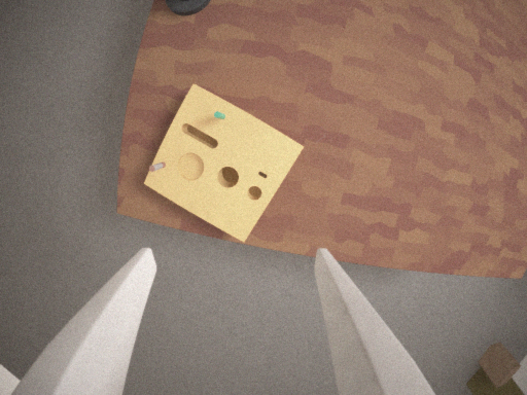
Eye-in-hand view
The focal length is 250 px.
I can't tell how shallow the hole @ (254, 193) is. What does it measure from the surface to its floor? 2.3 centimetres.
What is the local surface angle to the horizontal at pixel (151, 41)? 0 deg.
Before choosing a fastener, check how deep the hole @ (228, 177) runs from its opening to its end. 4.4 centimetres.
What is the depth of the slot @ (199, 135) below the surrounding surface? 3.0 centimetres.
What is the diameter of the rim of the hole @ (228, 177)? 3.4 centimetres.
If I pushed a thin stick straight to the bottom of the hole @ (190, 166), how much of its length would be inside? 1.0 centimetres.
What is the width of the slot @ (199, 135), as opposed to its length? 1.6 centimetres.
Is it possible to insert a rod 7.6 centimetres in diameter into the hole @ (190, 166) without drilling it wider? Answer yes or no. No.
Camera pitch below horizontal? 75 deg.
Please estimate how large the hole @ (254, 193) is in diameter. 2.3 centimetres.
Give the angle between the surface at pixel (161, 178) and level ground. 0 deg.
